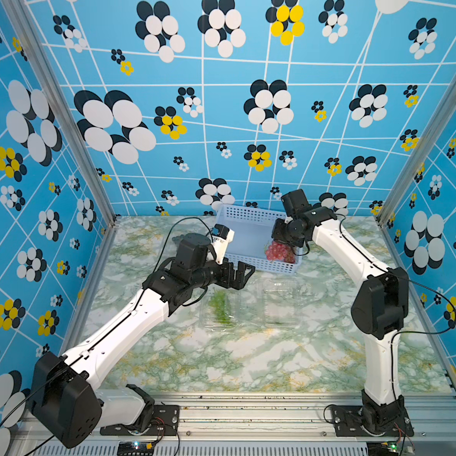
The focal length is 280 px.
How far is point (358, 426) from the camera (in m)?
0.740
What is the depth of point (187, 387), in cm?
81.1
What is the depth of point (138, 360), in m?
0.852
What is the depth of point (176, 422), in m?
0.748
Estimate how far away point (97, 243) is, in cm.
117.1
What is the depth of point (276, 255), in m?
0.927
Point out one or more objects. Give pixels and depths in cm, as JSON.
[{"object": "aluminium base rail frame", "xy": [211, 428], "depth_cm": 74.4}]
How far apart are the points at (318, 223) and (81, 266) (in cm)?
86.3
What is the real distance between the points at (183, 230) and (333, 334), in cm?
69.0
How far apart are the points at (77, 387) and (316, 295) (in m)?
0.794
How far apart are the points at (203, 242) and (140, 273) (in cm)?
54.8
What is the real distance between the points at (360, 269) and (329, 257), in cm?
54.6
